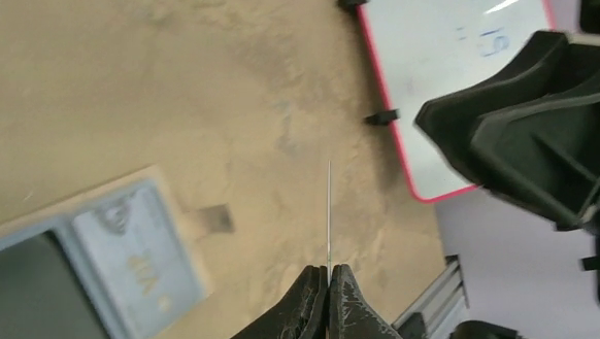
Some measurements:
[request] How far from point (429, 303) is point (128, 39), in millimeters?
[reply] 530 millimeters
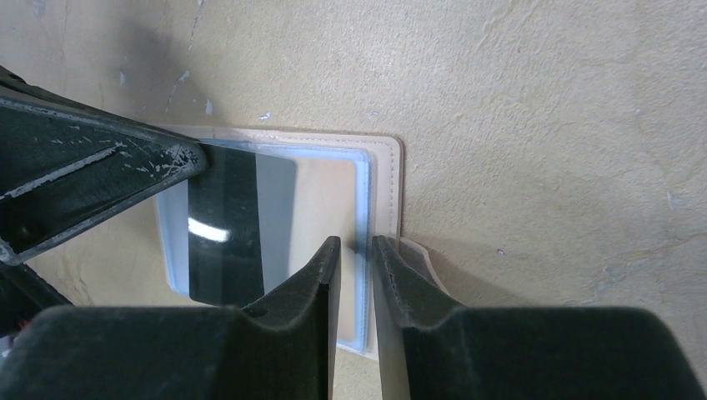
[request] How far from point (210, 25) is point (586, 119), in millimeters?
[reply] 161 millimeters
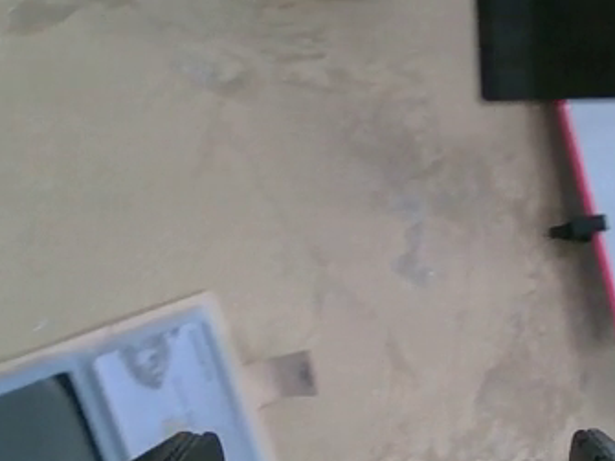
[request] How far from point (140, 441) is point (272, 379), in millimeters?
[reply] 79 millimeters
